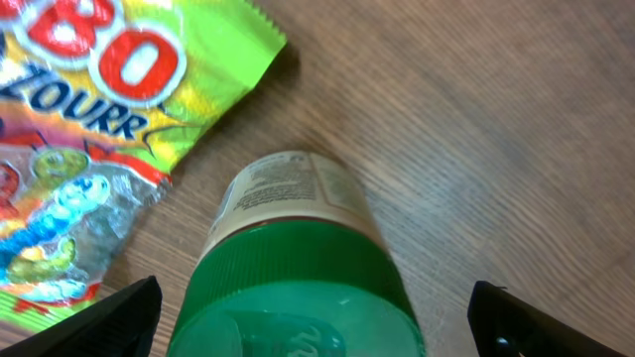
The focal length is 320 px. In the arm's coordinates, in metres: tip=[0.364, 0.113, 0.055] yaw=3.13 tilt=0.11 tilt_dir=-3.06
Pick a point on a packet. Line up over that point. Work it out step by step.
Packet: pixel (126, 70)
Where the gripper would land: (313, 295)
Error right in the image ≈ -0.053 m
Error up in the image ≈ 0.060 m
Image right, in the arm's axes = (cos(yaw), sin(yaw)) = (cos(3.13), sin(3.13)) = (-1.000, 0.012)
Image up, in the arm's axes = (-sin(yaw), cos(yaw)) = (-0.012, -1.000)
Move = error right × image right + error up × image up = -0.053 × (-1.000, 0.012) + 0.060 × (-0.012, -1.000) = (0.052, -0.061) m
New position = tip + move = (0.364, 0.113) + (0.052, -0.061) = (0.416, 0.052) m
Length of the move = √(0.052² + (-0.061)²) = 0.080 m
Lined up before moving (within 0.02 m)? 0.080 ≥ 0.02, so no
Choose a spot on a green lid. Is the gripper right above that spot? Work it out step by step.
Green lid: pixel (294, 251)
Where the gripper would land: (313, 295)
Error right in the image ≈ -0.005 m
Error up in the image ≈ 0.023 m
Image right, in the arm's axes = (cos(yaw), sin(yaw)) = (cos(3.13), sin(3.13)) = (-1.000, 0.012)
Image up, in the arm's axes = (-sin(yaw), cos(yaw)) = (-0.012, -1.000)
Move = error right × image right + error up × image up = -0.005 × (-1.000, 0.012) + 0.023 × (-0.012, -1.000) = (0.005, -0.023) m
New position = tip + move = (0.364, 0.113) + (0.005, -0.023) = (0.369, 0.090) m
Length of the move = √(0.005² + (-0.023)²) = 0.024 m
Lined up (within 0.02 m)? 0.024 ≥ 0.02, so no
